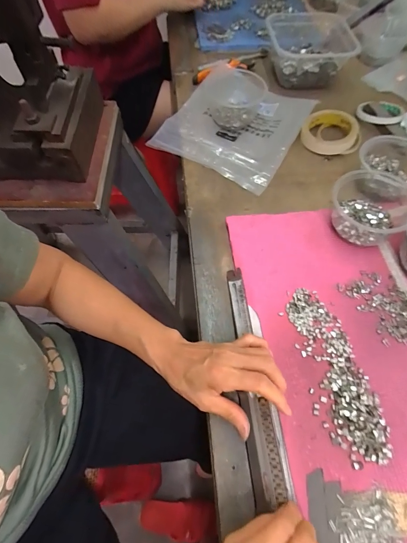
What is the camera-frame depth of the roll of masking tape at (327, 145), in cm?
55.3
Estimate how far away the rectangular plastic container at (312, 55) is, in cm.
63.8
